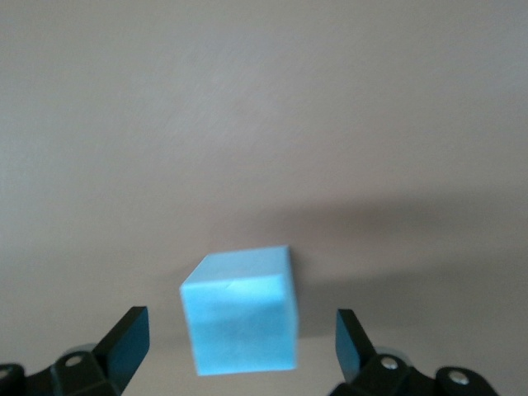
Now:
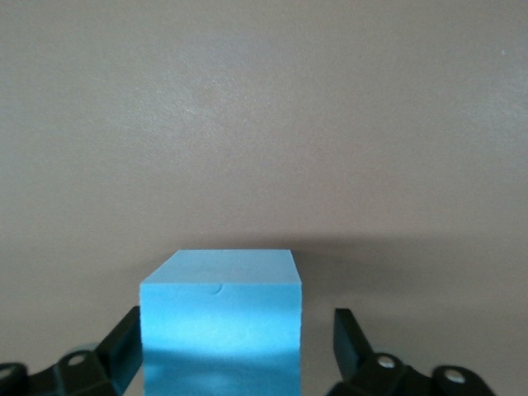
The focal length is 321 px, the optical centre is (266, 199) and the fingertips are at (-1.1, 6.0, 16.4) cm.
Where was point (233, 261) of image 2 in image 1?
[241, 261]
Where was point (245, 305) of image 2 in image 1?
[247, 295]
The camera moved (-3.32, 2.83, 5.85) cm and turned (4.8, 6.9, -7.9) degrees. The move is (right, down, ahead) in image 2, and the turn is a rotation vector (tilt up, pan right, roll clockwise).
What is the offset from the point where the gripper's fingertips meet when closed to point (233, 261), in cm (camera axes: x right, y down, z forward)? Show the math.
Match in image 1: (241, 261)
Lens distortion: small
With the camera's turn undone = (241, 261) rotated by (-4.8, -6.9, 7.9) degrees = (190, 284)
Disparity in x = 190 − 233 = -43 px
Pixels from centre = 190 − 266 = -76 px
Depth = (focal length × move right − pixels from centre × move ahead) ÷ disparity = (321 × (-3.32) − (-76) × 5.85) ÷ (-43) = (-1065.72 − (-444.6)) ÷ (-43) = -621.12 ÷ (-43) = 14.4 cm
Right of the camera = (x − centre x) × depth ÷ focal length = (233 − 266) × 14.4 ÷ 321 = -1.5 cm
Down from the camera = (y − centre y) × depth ÷ focal length = (261 − 199) × 14.4 ÷ 321 = 2.8 cm
Offset = (right, down, depth) − fingertips = (-1.5, 2.8, 14.4) − (-1.1, 6.0, 16.4) = (-0.4, -3.2, -2.0) cm
Between the fingers? no
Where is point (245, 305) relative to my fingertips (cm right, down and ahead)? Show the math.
Match in image 1: (247, 295)
Lens distortion: small
With the camera's turn undone = (247, 295) rotated by (-4.8, -6.9, 7.9) degrees = (191, 321)
Disparity in x = 191 − 245 = -54 px
Pixels from centre = 191 − 266 = -75 px
Depth = (focal length × move right − pixels from centre × move ahead) ÷ disparity = (321 × (-3.32) − (-75) × 5.85) ÷ (-54) = (-1065.72 − (-438.75)) ÷ (-54) = -626.97 ÷ (-54) = 11.6 cm
Right of the camera = (x − centre x) × depth ÷ focal length = (245 − 266) × 11.6 ÷ 321 = -0.8 cm
Down from the camera = (y − centre y) × depth ÷ focal length = (305 − 199) × 11.6 ÷ 321 = 3.8 cm
Offset = (right, down, depth) − fingertips = (-0.8, 3.8, 11.6) − (-1.1, 6.0, 16.4) = (0.3, -2.2, -4.8) cm
Between the fingers? no
